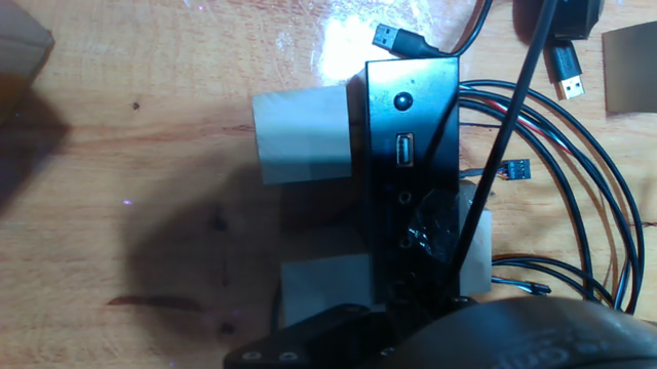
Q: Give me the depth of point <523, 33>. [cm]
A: 28.6
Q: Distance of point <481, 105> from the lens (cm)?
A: 29.0
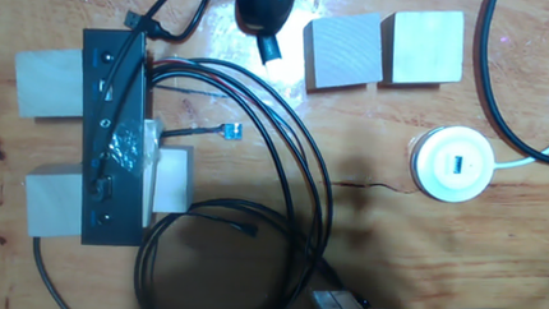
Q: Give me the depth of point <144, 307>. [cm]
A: 47.5
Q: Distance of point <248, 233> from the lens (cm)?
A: 47.7
